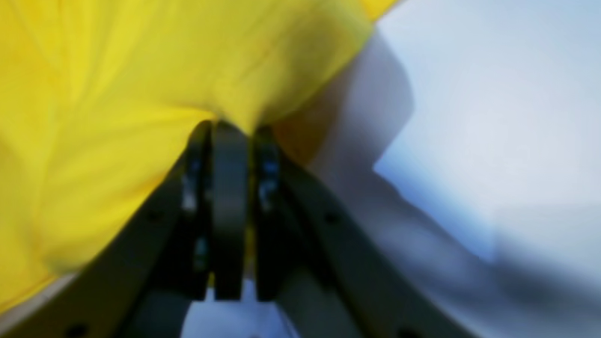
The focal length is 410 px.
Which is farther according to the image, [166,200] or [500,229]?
[500,229]

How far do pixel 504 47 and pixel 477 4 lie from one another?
1.5 cm

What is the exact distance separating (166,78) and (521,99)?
0.110m

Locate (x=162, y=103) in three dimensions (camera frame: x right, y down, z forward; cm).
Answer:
(-4.7, -2.2, 13.5)

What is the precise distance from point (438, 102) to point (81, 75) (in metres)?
0.126

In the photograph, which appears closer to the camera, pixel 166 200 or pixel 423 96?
pixel 166 200

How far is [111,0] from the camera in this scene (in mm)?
141

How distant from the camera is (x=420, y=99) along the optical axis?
0.458ft

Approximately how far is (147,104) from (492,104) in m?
0.110

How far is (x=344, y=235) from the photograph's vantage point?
7.9 centimetres

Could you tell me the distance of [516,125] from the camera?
0.440 ft

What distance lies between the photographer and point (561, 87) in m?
0.130

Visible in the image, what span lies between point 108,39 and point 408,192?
11.8 cm

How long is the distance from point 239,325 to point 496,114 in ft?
0.398

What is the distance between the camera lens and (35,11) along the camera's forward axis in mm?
152

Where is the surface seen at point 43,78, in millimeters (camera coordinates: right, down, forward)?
(-104, -37, 154)

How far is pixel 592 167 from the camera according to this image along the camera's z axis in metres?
0.130

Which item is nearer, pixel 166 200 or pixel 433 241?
pixel 166 200

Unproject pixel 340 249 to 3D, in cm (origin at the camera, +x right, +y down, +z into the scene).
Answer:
(0.7, 1.4, 7.5)

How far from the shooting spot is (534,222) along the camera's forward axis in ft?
0.440

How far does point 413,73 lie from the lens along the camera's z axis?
139 mm
